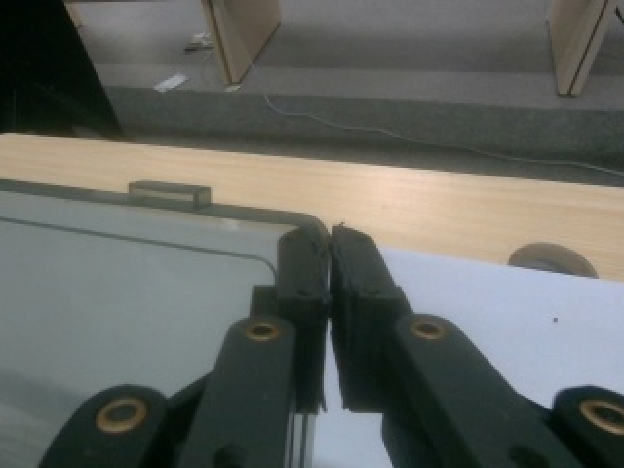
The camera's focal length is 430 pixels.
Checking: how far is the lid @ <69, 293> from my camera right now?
Its depth is about 16.6 centimeters.
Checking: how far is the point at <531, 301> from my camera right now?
Its depth is about 23.5 centimeters.
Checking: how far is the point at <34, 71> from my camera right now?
Its depth is about 107.7 centimeters.
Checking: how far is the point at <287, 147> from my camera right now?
Its depth is about 144.7 centimeters.
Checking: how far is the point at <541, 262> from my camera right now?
Its depth is about 27.5 centimeters.
